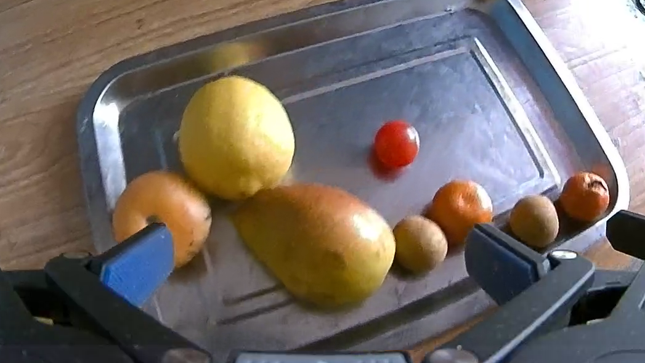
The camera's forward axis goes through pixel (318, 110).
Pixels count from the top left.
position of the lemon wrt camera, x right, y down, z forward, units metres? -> (-0.038, 0.004, 0.201)
